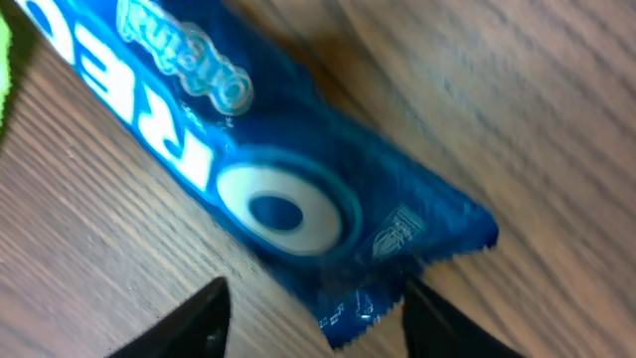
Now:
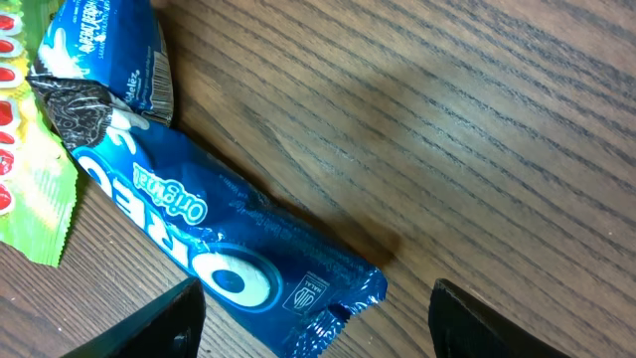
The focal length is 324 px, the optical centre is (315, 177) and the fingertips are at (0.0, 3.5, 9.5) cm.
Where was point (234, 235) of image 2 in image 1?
[296, 143]
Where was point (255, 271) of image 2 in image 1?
[324, 201]
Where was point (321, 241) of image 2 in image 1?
[415, 163]
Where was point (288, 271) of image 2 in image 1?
[371, 203]
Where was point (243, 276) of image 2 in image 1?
[304, 208]
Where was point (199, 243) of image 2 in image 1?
[236, 147]
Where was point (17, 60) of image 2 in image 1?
out of view
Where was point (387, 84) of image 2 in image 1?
out of view
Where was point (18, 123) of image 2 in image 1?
out of view
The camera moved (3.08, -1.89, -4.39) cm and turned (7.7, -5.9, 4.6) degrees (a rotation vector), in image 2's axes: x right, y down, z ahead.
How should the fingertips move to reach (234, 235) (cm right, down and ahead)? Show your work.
Match in image 1: (296, 143)
Lens distortion: small
Corrected for the turn = (296, 143) rotated by (-7.7, 5.9, -4.6) degrees = (329, 187)
Disparity in x = 329 − 234 = 95 px
Pixels from centre = 329 − 315 = 14 px
Depth = (focal length × move right − pixels from centre × move ahead) ÷ disparity = (324 × 3.08 − 14 × (-4.39)) ÷ 95 = (997.92 − (-61.46)) ÷ 95 = 1059.38 ÷ 95 = 11.2 cm
Right of the camera = (x − centre x) × depth ÷ focal length = (234 − 315) × 11.2 ÷ 324 = -2.8 cm
Down from the camera = (y − centre y) × depth ÷ focal length = (235 − 177) × 11.2 ÷ 324 = 2.0 cm
From the fingertips = (right, down, depth) − fingertips = (-2.8, 2.0, 11.2) − (0.0, 3.5, 9.5) = (-2.8, -1.5, 1.7) cm
Would the fingertips close on that exact spot? no
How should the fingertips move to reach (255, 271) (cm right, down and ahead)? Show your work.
Match in image 1: (324, 201)
Lens distortion: small
Corrected for the turn = (324, 201) rotated by (-7.7, 5.9, -4.6) degrees = (362, 244)
Disparity in x = 362 − 255 = 107 px
Pixels from centre = 362 − 315 = 47 px
Depth = (focal length × move right − pixels from centre × move ahead) ÷ disparity = (324 × 3.08 − 47 × (-4.39)) ÷ 107 = (997.92 − (-206.33)) ÷ 107 = 1204.25 ÷ 107 = 11.3 cm
Right of the camera = (x − centre x) × depth ÷ focal length = (255 − 315) × 11.3 ÷ 324 = -2.1 cm
Down from the camera = (y − centre y) × depth ÷ focal length = (271 − 177) × 11.3 ÷ 324 = 3.3 cm
From the fingertips = (right, down, depth) − fingertips = (-2.1, 3.3, 11.3) − (0.0, 3.5, 9.5) = (-2.1, -0.2, 1.8) cm
Would the fingertips close on that exact spot? no
